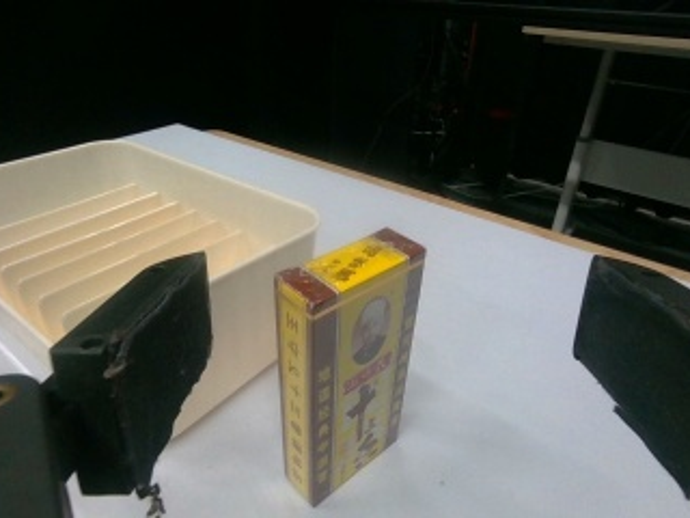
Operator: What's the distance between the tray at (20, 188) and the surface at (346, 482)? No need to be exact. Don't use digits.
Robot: thirty-one centimetres
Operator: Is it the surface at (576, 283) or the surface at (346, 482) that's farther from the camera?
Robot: the surface at (576, 283)
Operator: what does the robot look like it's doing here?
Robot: It seems to be lining up its open gripper to pick up the small carton.
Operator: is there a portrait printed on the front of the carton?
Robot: Yes, near the top.
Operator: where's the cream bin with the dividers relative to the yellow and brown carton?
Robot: The cream divided bin is on the table next to the carton, to its left.
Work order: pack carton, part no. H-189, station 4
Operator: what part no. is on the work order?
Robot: H-189
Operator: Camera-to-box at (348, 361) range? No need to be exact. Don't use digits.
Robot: eighteen centimetres
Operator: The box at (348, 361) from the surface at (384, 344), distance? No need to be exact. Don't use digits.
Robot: two centimetres
